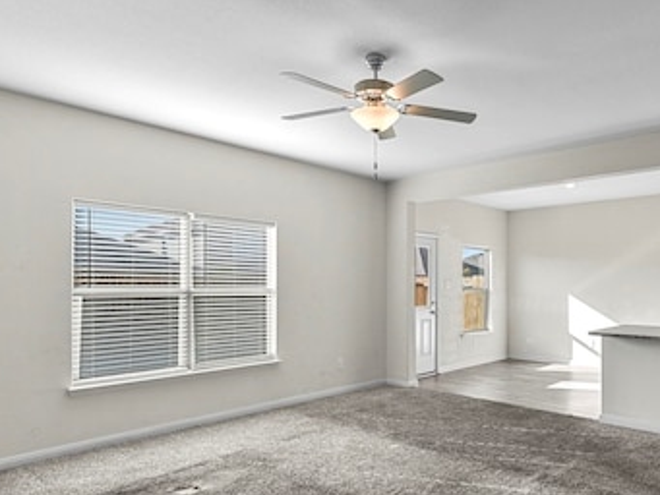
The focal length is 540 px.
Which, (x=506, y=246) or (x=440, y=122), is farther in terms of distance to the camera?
(x=506, y=246)

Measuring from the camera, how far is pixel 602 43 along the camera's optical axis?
2.90 m

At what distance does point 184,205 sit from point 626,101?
3826 mm

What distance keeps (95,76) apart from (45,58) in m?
0.30

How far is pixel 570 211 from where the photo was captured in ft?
26.7

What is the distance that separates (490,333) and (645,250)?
2.75 metres

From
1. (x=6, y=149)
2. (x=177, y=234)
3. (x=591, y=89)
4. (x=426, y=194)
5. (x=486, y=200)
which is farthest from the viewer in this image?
(x=486, y=200)

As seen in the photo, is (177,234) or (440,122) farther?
(177,234)

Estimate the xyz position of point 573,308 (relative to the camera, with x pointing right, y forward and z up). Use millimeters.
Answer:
(3907, 8006, -970)

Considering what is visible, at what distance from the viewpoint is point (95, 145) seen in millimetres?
4770

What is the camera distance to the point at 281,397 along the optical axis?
19.1 feet

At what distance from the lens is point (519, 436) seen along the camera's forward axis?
14.1 ft

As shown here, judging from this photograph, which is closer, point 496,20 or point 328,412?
point 496,20

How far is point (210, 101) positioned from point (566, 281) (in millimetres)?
6228

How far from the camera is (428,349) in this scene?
7581 millimetres

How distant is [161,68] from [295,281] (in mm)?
2803

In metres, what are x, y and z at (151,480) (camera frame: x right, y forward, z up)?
(-1.14, 3.78, -1.56)

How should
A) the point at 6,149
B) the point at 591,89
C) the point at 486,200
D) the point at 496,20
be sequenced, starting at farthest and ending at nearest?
the point at 486,200, the point at 6,149, the point at 591,89, the point at 496,20

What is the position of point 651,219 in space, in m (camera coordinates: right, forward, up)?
(4.66, 7.12, 0.42)

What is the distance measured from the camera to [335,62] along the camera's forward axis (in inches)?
135

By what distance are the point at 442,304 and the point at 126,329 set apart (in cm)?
448

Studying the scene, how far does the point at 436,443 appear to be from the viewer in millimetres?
4233

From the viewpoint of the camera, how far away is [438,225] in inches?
308
